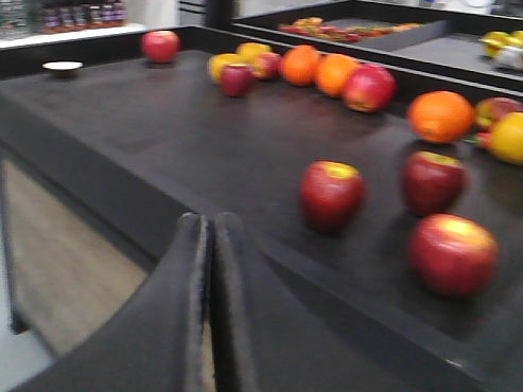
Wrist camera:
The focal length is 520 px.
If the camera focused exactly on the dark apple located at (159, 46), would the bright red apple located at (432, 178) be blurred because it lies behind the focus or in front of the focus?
In front of the focus.

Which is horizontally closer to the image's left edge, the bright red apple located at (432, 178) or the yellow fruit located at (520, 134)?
The bright red apple.

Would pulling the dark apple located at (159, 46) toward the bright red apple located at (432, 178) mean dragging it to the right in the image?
Yes.

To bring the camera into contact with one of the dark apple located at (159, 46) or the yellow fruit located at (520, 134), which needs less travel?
The yellow fruit.

